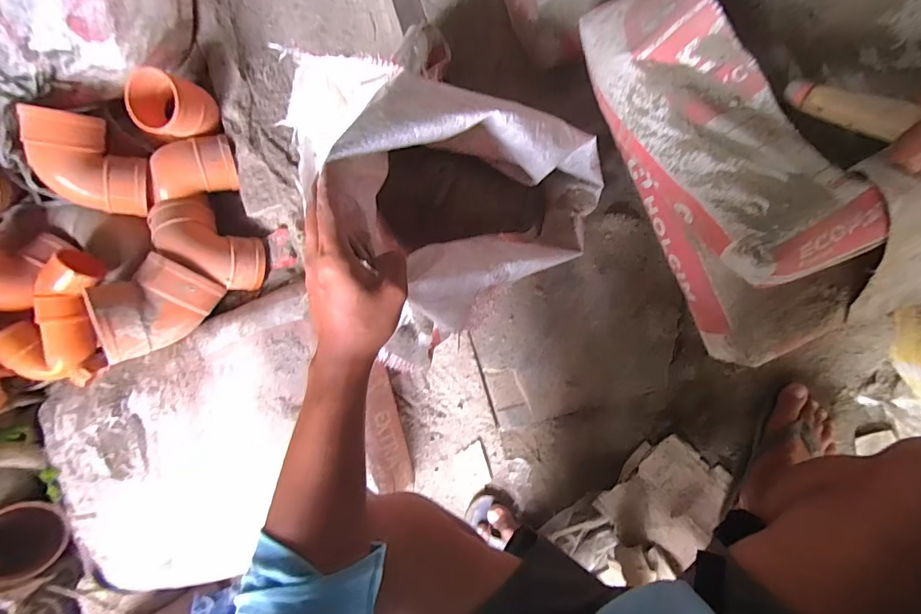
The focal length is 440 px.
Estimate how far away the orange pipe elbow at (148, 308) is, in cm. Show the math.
Edges: (105, 359), (222, 286)
Real size ≈ 20.7 cm
Size in the image = sqrt((222 - 105)^2 + (359 - 286)^2) = 138 px
Distance = focal length * real size / size in the image = 440 * 20.7 / 138 = 66.0 cm
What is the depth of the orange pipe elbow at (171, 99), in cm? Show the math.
Edges: (123, 90), (218, 127)
Real size ≈ 16.1 cm
Size in the image = sqrt((218 - 123)^2 + (127 - 90)^2) = 102 px
Distance = focal length * real size / size in the image = 440 * 16.1 / 102 = 69.5 cm
